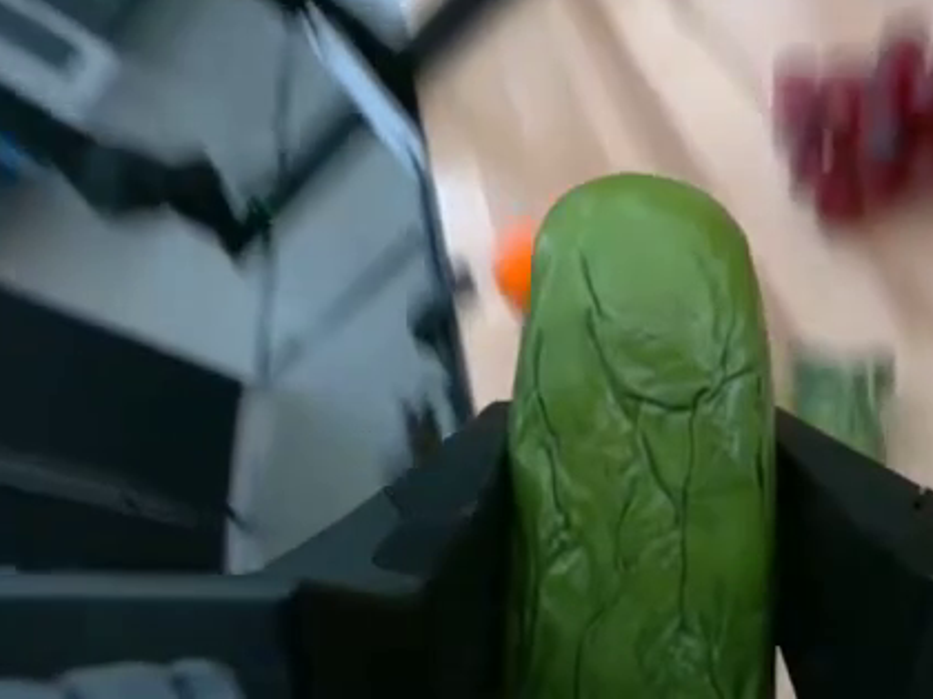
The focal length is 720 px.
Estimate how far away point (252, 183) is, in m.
0.746
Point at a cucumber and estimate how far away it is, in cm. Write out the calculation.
Pixel: (640, 418)
Edge pixels: (509, 436), (771, 439)
Apparent size = sqrt((771 - 509)^2 + (439 - 436)^2) = 262 px
True size ≈ 3.0 cm
Depth = focal length * true size / apparent size = 720 * 3.0 / 262 = 8.2 cm
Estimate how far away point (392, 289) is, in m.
2.184
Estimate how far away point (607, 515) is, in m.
0.079
